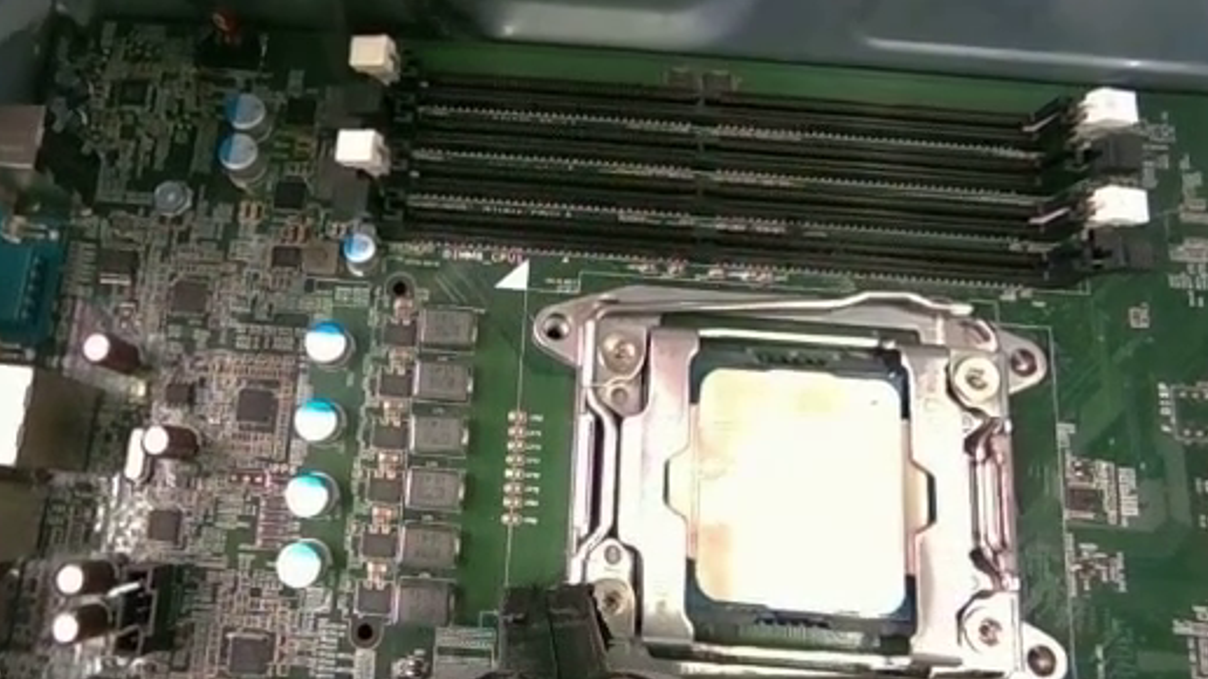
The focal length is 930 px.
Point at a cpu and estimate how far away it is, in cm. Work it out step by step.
Position in the image: (797, 483)
Endpoints: (784, 610), (788, 369)
Apparent span = √((788 − 784)² + (610 − 369)²) = 241 px
Actual span ≈ 4.4 cm
Depth = focal length × actual span ÷ apparent span = 930 × 4.4 ÷ 241 = 17.0 cm
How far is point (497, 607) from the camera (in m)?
0.17
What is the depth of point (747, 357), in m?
0.18
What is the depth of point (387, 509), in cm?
17.7
